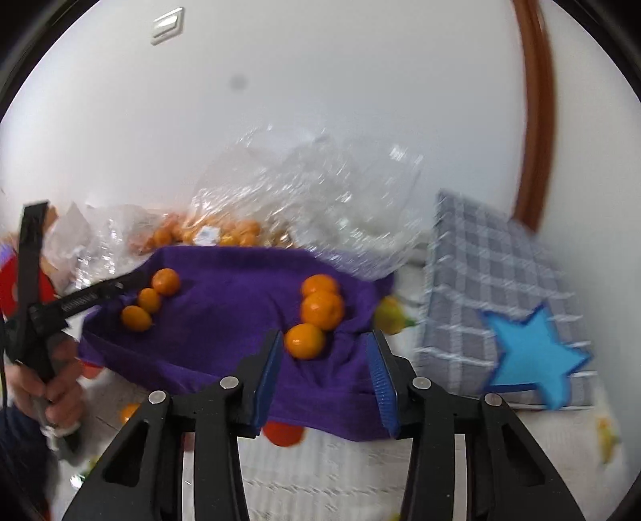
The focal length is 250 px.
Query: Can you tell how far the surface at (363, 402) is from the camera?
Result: about 15.3 centimetres
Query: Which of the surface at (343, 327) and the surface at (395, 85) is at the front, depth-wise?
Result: the surface at (343, 327)
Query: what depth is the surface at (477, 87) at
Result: about 31.3 centimetres
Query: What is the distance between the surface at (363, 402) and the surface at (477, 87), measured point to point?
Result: about 55.7 centimetres
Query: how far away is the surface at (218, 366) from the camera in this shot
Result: about 20.8 centimetres
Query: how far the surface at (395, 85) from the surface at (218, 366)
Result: about 50.7 centimetres
